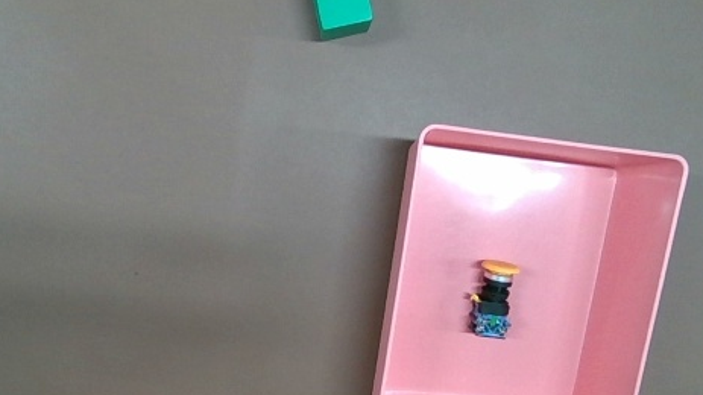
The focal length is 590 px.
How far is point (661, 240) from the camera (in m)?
0.540
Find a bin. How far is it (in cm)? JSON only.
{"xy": [394, 312], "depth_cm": 55.8}
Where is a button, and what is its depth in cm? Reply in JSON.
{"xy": [495, 300], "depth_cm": 61.2}
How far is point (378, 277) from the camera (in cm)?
64.1
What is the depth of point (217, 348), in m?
0.657
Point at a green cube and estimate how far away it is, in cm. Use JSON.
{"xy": [340, 3], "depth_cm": 55.1}
